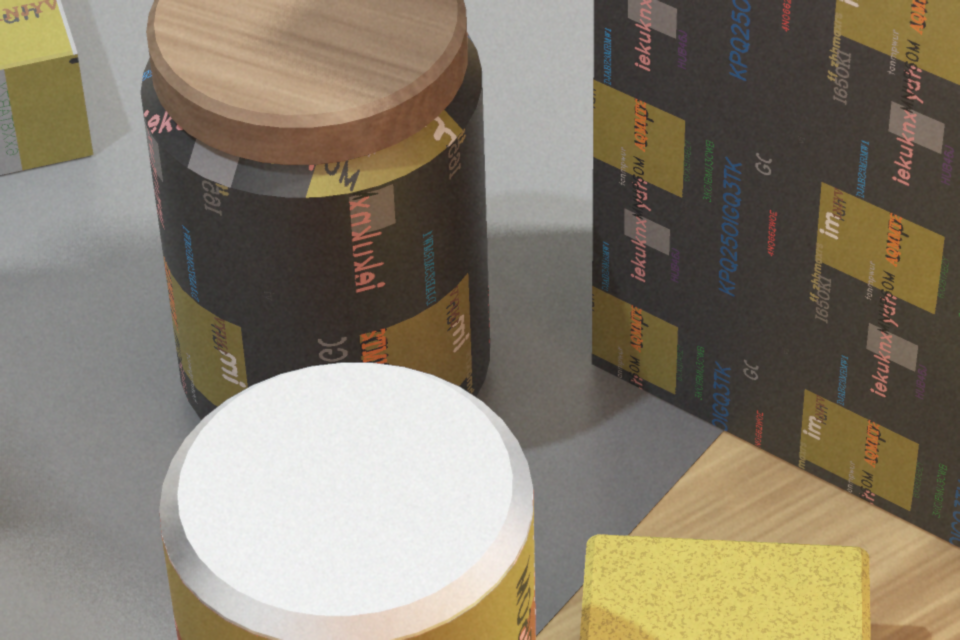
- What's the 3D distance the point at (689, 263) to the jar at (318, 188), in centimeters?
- 9.9 cm
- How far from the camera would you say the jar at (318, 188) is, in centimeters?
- 65.6 cm
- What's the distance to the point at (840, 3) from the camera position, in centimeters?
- 61.8 cm
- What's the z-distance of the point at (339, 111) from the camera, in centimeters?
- 64.6 cm
